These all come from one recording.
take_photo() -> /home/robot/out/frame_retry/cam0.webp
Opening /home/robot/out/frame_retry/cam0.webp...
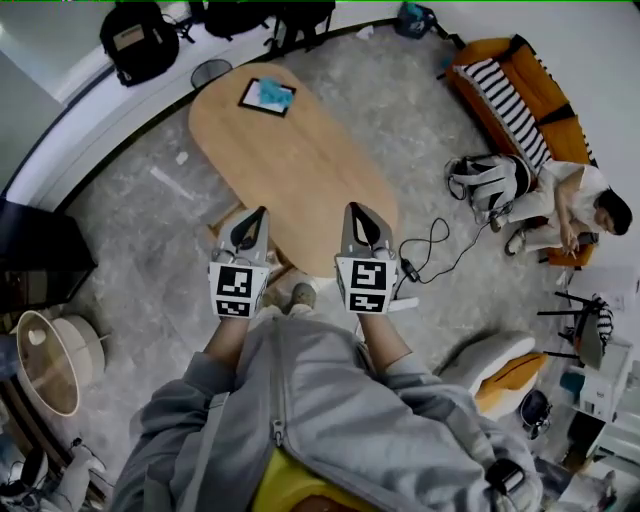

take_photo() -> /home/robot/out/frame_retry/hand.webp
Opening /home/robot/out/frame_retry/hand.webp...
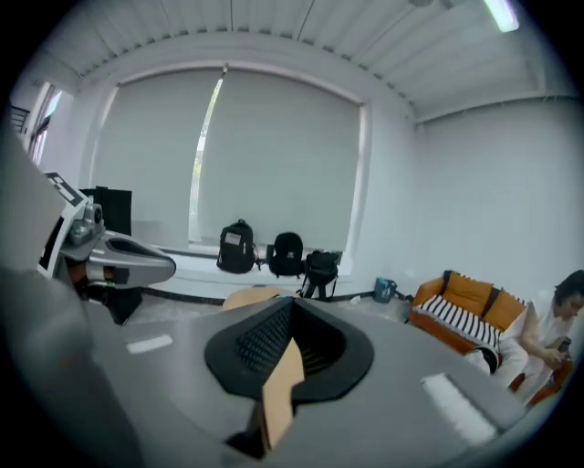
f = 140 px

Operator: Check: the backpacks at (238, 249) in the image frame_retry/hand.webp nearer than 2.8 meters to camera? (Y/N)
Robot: Y
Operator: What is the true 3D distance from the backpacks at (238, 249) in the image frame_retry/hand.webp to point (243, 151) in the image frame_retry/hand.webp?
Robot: They're about 0.96 meters apart.
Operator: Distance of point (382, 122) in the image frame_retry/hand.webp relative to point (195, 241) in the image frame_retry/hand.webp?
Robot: The distance is about 2.66 meters.
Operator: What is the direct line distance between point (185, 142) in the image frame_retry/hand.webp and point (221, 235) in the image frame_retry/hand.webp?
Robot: About 1.07 meters apart.
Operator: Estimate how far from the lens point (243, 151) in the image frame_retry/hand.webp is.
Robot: 1.23 meters or so.
